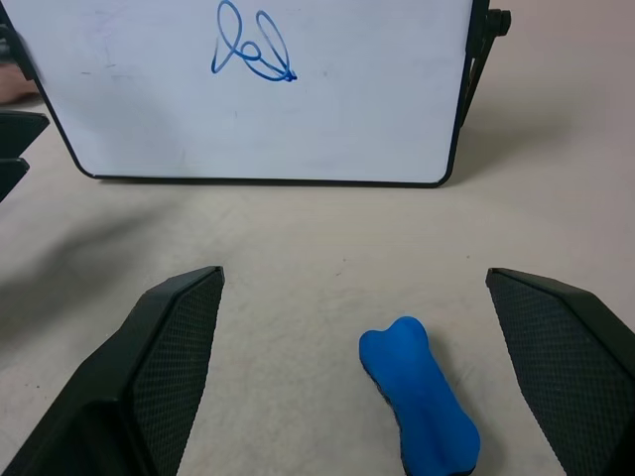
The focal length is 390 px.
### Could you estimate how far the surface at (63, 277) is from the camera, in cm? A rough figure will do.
About 25cm.

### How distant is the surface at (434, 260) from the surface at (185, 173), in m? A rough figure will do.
About 0.19m.

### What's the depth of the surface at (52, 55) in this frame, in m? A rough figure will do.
About 0.25m.

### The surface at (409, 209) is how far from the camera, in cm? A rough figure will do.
About 28cm.

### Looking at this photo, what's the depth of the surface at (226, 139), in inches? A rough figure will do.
About 11in.

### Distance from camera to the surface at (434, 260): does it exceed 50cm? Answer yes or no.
No.

